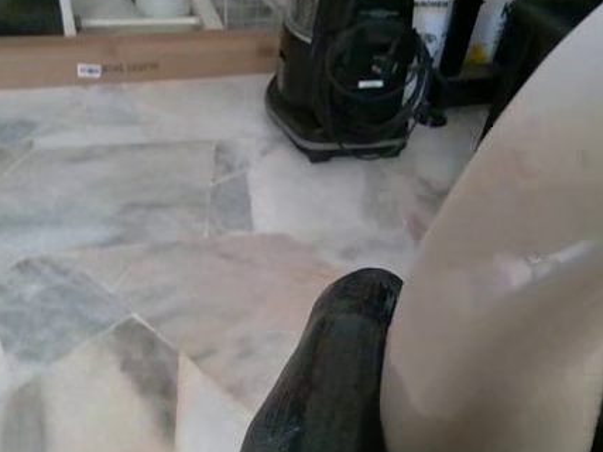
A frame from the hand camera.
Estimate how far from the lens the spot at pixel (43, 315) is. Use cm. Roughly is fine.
88 cm
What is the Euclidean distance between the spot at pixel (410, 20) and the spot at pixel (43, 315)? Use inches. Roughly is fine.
31 in
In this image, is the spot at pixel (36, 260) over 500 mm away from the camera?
Yes
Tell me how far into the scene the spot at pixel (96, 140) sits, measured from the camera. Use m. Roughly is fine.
1.19 m
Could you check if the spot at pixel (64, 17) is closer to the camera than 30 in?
No
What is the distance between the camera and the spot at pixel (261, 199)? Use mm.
1094 mm
